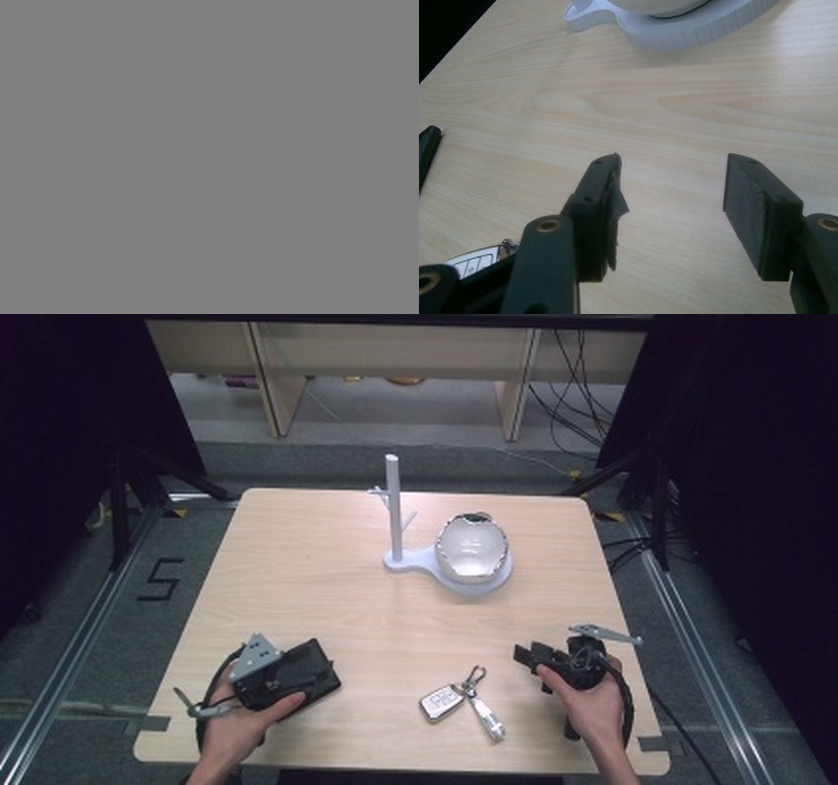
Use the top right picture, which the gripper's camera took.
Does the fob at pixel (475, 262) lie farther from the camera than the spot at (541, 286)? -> Yes.
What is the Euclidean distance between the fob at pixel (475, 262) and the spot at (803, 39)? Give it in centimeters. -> Just about 24.7 cm.
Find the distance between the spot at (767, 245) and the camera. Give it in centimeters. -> 7.2 cm or so.
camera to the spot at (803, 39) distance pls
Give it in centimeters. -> About 16.9 cm.
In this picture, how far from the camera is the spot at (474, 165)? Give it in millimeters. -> About 285 mm.
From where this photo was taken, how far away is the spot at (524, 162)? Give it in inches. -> It's roughly 9.7 in from the lens.
